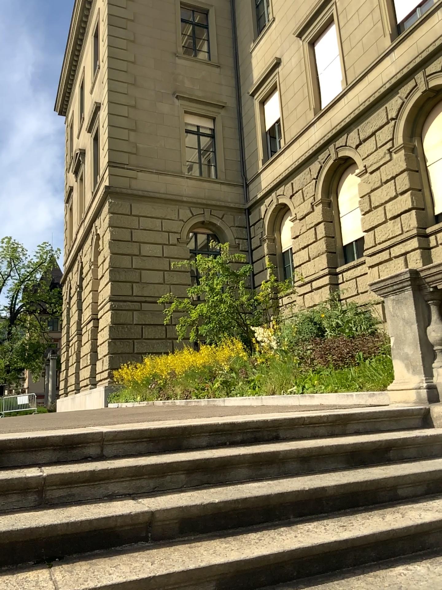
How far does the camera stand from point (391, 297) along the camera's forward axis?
4.16 m

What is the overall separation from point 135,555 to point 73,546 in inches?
11.3

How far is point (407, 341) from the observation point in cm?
405

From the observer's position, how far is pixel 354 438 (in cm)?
306

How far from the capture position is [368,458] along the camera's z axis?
9.50 feet

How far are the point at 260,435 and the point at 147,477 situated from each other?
83 centimetres

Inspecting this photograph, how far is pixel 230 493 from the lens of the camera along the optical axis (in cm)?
227

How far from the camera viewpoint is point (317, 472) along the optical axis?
8.68 feet

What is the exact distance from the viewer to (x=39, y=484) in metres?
2.25

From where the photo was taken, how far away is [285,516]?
228 cm

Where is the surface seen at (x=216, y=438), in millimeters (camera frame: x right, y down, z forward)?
(-21, 878, 2889)

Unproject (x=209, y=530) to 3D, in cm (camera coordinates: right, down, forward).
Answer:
(-5, 104, 212)

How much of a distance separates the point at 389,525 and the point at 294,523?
0.42m

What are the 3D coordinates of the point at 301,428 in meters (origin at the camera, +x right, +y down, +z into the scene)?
(0.52, 0.90, 3.15)

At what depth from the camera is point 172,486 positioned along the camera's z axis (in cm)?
233
